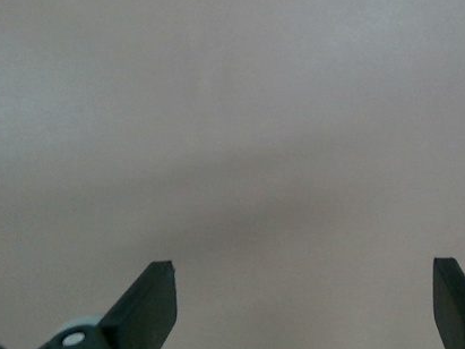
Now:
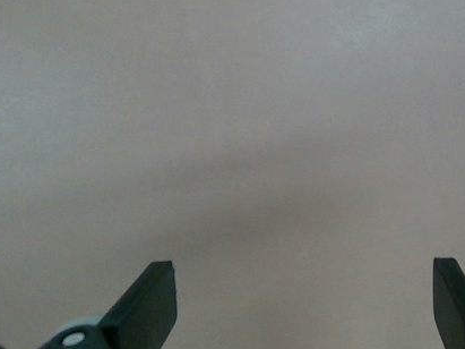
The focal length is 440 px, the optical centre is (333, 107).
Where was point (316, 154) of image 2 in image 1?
[314, 154]
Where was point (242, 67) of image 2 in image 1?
[241, 68]
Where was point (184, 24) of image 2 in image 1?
[183, 25]
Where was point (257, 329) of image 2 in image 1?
[256, 329]
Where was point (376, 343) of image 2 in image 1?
[375, 344]
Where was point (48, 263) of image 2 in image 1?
[47, 264]
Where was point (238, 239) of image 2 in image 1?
[237, 240]
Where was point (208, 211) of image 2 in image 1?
[207, 211]
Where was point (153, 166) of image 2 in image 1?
[152, 166]
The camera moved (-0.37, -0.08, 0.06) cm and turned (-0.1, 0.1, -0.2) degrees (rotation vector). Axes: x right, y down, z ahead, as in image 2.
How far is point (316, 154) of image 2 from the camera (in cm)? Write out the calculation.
Match in image 1: (314, 154)
Lens distortion: small
With the camera's turn undone = (314, 154) rotated by (0.1, -0.1, 0.2) degrees = (313, 153)
Disparity in x = 313 - 316 = -3 px, too small to triangulate
Depth by eye ~ 63.7 cm
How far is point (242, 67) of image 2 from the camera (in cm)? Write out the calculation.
Match in image 1: (241, 68)
Lens distortion: small
With the camera's turn undone = (241, 68) rotated by (0.1, -0.1, 0.2) degrees = (240, 67)
Disparity in x = 240 - 242 = -2 px, too small to triangulate
Depth by eye ~ 62.5 cm
